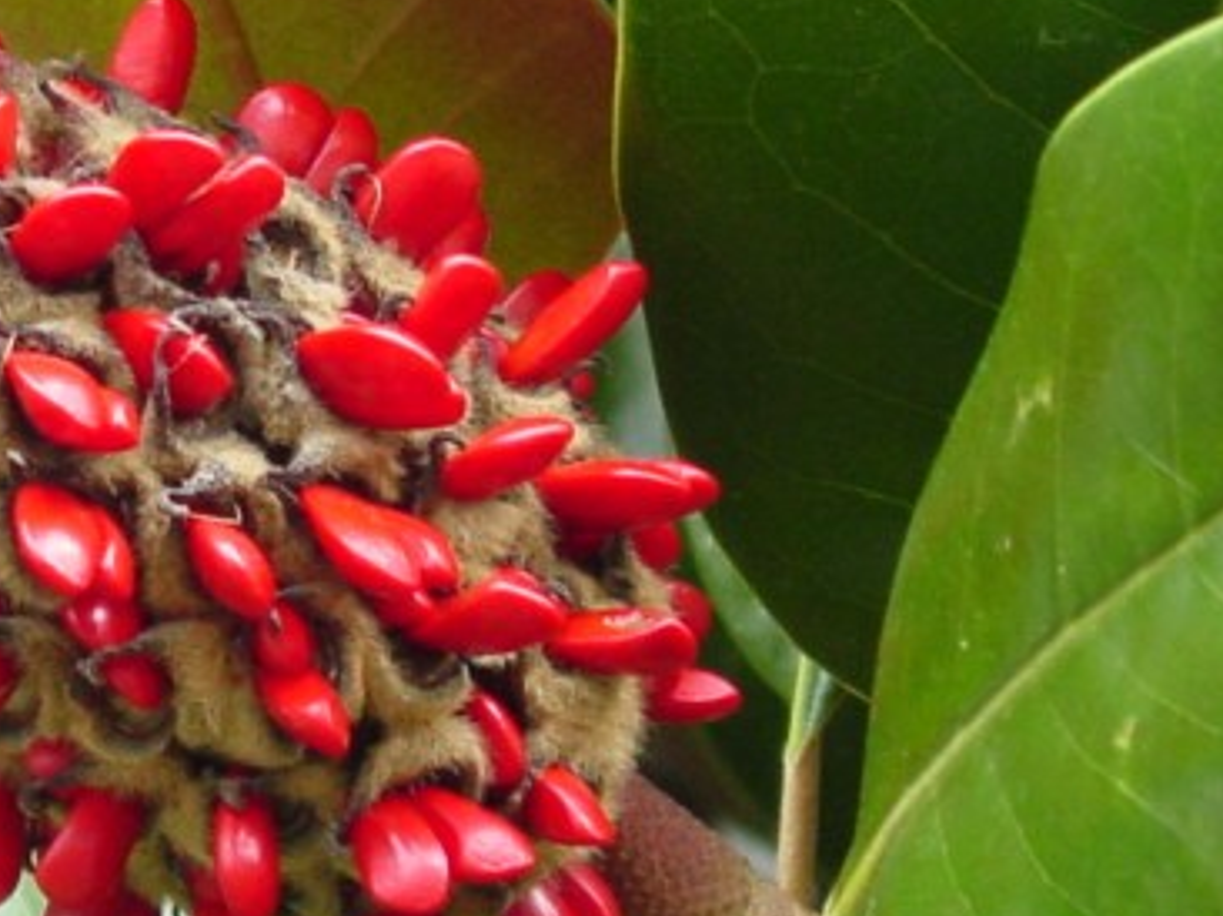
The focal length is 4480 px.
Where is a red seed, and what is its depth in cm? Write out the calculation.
Location: (623, 493)
Endpoints: (536, 493), (716, 486)
Apparent span = √((716 − 536)² + (493 − 486)²) = 180 px
Physical span ≈ 1.2 cm
Distance from the camera = focal length × physical span ÷ apparent span = 4480 × 1.2 ÷ 180 = 29.9 cm
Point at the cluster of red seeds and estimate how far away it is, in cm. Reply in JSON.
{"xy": [148, 489], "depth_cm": 28.9}
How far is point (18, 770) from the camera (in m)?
0.303
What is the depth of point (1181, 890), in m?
0.267
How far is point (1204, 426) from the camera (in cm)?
27.0
